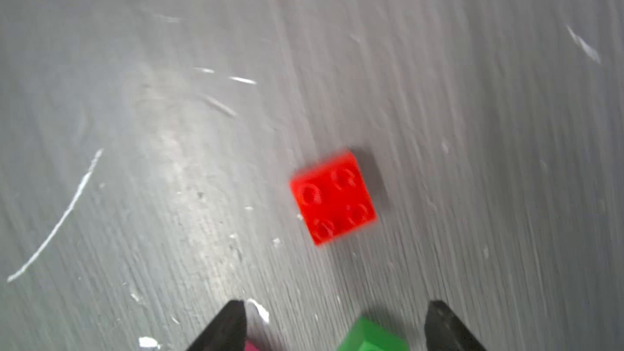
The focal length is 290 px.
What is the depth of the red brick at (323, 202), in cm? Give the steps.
Physical span ≈ 3.2 cm
Edge pixels: (300, 212), (365, 185)
Span in pixels = √((365 - 300)² + (212 - 185)²) = 70 px
Distance = focal length × physical span / span in pixels = 290 × 3.2 / 70 = 13.3 cm
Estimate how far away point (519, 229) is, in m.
0.16
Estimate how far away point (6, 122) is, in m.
0.13
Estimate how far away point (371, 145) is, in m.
0.15
